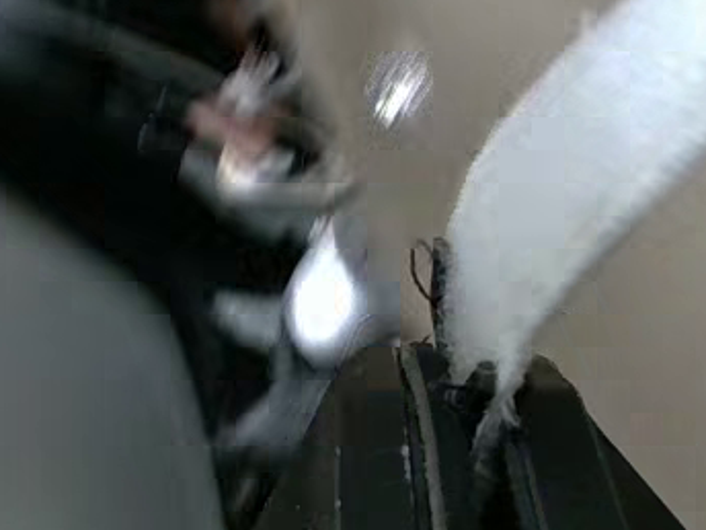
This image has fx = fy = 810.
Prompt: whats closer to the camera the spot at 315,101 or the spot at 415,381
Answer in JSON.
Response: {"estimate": "spot at 415,381"}

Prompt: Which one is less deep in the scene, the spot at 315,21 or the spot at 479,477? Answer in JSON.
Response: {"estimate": "spot at 479,477"}

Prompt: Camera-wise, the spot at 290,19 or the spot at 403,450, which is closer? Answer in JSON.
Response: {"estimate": "spot at 403,450"}

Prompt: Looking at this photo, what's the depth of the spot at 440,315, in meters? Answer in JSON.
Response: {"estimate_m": 0.084}

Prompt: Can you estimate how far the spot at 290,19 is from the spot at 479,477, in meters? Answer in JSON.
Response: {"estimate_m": 0.182}

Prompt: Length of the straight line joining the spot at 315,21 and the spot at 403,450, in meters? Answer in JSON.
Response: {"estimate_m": 0.169}

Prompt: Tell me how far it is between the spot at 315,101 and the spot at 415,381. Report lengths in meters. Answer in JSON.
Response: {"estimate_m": 0.142}

